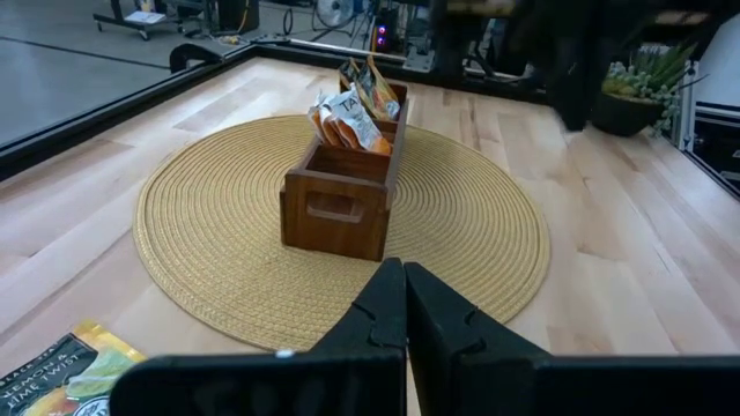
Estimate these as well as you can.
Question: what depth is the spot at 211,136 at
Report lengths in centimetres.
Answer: 41.4

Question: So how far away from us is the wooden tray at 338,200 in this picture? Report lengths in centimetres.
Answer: 28.2

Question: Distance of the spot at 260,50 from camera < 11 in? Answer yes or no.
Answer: No.

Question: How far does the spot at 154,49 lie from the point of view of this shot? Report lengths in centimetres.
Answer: 274.2

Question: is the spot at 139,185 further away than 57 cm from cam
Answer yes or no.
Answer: No.

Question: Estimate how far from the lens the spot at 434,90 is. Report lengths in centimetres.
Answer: 63.4

